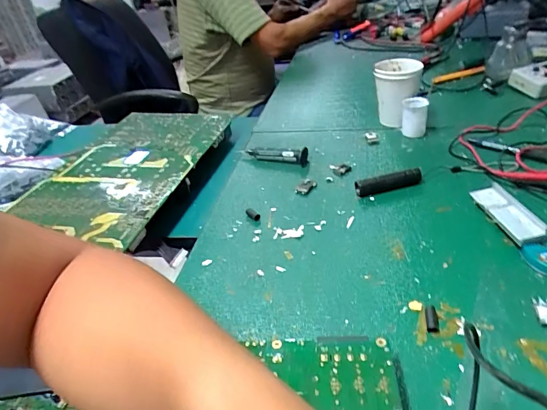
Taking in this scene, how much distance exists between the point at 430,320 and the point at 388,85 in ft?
1.301

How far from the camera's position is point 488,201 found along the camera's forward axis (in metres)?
0.411

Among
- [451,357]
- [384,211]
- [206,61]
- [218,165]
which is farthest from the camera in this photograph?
[206,61]

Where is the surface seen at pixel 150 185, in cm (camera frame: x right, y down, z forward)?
(-15.2, -2.4, 49.8)

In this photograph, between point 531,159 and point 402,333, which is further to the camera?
point 531,159

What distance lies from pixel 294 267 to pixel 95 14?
4.256ft

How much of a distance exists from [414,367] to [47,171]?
0.565 m

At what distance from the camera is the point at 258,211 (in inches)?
18.80

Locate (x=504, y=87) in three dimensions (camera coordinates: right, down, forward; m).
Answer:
(0.423, -0.215, 0.675)

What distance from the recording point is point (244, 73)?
124.4 cm

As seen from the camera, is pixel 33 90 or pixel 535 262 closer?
pixel 535 262

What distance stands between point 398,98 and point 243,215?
31.9 cm

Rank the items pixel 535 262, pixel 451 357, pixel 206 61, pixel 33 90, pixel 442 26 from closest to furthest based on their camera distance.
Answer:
pixel 451 357, pixel 535 262, pixel 442 26, pixel 206 61, pixel 33 90

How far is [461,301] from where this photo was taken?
1.080ft

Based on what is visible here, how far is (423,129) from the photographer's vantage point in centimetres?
58.0

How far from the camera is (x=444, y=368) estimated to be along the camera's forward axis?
28.5 cm

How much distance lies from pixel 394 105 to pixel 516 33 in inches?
12.42

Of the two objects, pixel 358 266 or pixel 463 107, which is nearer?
pixel 358 266

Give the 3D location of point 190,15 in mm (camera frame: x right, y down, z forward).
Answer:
(-223, -512, 1075)

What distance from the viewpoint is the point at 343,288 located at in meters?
0.360

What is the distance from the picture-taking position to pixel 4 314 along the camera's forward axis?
0.847ft

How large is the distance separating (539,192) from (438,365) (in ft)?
0.875

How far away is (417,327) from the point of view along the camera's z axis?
1.031 feet
